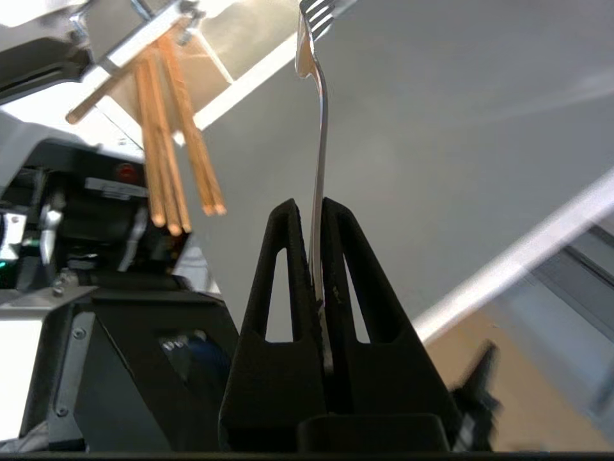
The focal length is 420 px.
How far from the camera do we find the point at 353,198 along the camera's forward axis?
326 millimetres

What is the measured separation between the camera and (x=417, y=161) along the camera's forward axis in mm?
320

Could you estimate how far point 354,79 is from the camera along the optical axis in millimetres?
362

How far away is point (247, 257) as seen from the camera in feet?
1.122

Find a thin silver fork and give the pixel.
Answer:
(322, 147)
